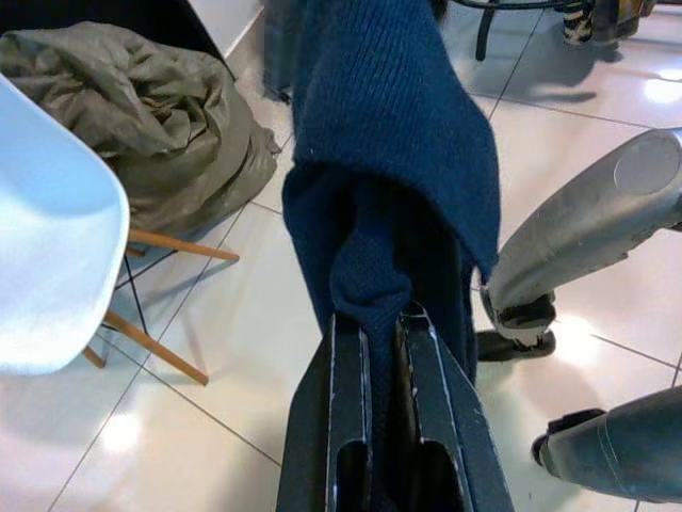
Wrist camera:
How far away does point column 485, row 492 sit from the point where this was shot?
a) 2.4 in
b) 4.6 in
a
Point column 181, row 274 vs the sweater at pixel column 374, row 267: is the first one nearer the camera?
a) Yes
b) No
b
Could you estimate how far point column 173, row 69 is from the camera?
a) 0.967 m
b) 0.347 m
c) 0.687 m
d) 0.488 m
a
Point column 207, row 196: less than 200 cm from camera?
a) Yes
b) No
a
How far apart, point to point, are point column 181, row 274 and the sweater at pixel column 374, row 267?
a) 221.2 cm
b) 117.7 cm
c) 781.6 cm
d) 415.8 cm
b
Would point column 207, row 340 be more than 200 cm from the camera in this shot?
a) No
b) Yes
a
